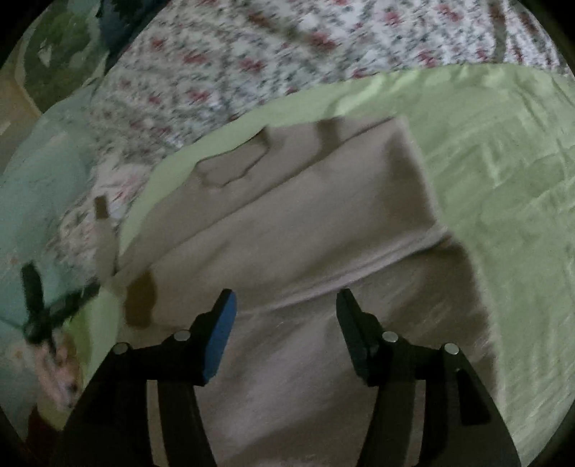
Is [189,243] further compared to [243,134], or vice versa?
[243,134]

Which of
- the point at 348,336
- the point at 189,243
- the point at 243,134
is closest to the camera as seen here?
the point at 348,336

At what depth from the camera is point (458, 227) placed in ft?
0.479

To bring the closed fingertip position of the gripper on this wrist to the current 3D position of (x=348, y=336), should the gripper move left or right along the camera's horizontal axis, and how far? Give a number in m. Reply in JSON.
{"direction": "right", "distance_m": 0.028}

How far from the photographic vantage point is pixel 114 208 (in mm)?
443

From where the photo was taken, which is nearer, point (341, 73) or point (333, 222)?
point (333, 222)

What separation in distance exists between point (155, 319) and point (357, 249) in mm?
251

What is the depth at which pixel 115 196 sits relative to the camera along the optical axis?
0.473 metres

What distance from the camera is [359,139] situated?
0.734ft

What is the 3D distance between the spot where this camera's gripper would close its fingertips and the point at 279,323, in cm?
6.0

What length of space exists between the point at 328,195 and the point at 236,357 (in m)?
0.180

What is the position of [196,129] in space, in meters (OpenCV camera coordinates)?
(-0.203, -0.250, 0.435)

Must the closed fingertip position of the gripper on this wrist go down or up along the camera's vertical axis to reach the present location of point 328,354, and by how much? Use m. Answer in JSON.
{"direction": "down", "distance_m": 0.051}

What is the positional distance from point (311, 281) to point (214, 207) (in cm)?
18.4

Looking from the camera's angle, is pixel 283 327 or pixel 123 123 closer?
pixel 283 327

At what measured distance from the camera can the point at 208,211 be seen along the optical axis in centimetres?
29.4

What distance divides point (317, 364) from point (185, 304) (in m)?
0.158

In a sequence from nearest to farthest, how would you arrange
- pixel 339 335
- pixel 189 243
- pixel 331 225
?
pixel 339 335 → pixel 331 225 → pixel 189 243

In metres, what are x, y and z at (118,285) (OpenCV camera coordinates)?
(-0.296, 0.084, 0.304)

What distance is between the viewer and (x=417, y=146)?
7.92 inches

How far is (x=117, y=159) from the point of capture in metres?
0.504

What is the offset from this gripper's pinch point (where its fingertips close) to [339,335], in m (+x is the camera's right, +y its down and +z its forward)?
(0.041, 0.038, 0.025)

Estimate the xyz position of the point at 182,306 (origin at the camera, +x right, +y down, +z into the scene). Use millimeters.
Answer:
(-117, 78, 224)

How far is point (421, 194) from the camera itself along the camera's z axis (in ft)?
0.542

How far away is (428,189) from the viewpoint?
16.3 cm

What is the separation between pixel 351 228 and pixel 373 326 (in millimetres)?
119

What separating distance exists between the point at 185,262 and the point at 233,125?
289 millimetres
